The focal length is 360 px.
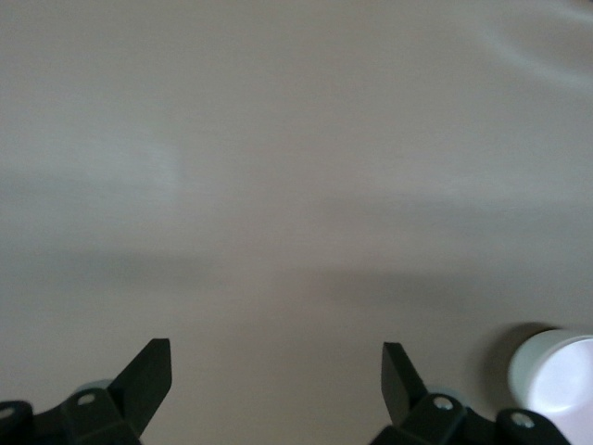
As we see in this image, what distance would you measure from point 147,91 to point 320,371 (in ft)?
1.109

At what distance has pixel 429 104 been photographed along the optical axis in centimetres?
36.4

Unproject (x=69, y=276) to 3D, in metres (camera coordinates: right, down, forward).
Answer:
(-0.237, 0.052, 0.367)

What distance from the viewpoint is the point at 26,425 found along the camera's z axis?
9.8 cm

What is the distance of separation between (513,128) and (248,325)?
1.126 ft

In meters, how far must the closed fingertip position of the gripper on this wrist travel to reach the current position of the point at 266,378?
0.241

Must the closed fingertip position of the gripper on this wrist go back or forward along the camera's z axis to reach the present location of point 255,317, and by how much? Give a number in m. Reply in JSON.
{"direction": "forward", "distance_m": 0.212}

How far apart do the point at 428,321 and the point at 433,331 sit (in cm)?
1.3

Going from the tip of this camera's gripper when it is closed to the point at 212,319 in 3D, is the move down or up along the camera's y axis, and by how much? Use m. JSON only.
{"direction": "down", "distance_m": 0.035}

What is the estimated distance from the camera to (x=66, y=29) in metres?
0.347

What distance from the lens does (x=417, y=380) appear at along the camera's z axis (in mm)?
119

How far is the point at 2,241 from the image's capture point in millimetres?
362

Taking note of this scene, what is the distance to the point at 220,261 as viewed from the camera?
1.215 feet

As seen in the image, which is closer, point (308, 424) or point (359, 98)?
point (359, 98)

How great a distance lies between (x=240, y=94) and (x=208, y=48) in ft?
0.176

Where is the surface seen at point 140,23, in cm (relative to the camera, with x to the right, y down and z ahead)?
(-15.6, -19.9, 34.9)

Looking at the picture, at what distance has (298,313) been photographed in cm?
37.7

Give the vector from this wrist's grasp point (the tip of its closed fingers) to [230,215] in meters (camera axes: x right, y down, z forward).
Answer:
(-0.060, -0.073, 0.203)

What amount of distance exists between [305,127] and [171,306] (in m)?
0.230

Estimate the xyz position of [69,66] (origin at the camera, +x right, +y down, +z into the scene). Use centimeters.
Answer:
(-22.7, -15.8, 35.0)

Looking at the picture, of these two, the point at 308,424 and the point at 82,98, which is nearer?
the point at 82,98

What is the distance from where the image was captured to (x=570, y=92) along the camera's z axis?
0.366 metres

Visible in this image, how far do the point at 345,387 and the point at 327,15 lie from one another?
384 mm

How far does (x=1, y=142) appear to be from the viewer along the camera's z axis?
1.163ft
